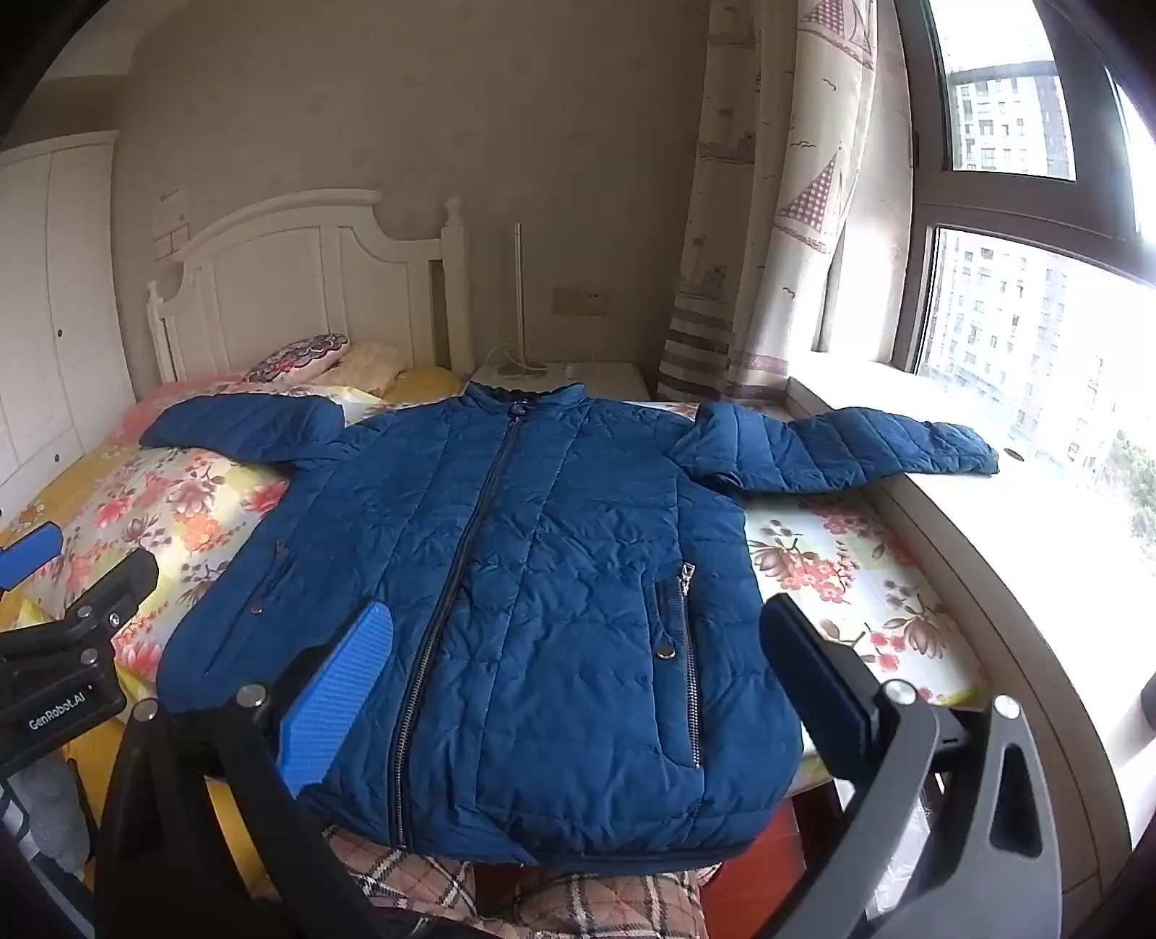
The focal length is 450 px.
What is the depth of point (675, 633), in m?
0.298
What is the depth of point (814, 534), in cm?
42.4
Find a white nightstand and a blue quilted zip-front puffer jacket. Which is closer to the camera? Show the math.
White nightstand: at (607, 379), depth ≈ 133.5 cm
Blue quilted zip-front puffer jacket: at (576, 699), depth ≈ 25.0 cm
Compare the depths: 25.0 < 133.5
Answer: blue quilted zip-front puffer jacket
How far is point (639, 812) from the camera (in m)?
0.202
